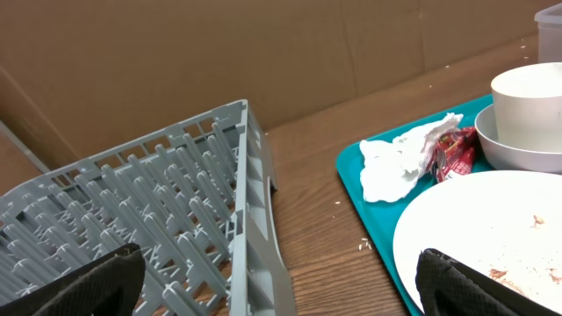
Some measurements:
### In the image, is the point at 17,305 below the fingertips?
Yes.

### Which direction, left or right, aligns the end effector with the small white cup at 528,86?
Looks like right.

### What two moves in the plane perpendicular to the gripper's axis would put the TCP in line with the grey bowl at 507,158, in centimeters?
The gripper should go 22.2 cm right and 4.9 cm down.

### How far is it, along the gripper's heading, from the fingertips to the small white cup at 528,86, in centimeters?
20.3 cm forward.

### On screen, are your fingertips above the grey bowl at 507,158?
No.

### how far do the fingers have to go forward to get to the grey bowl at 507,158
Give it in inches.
7.0 in from the fingertips.

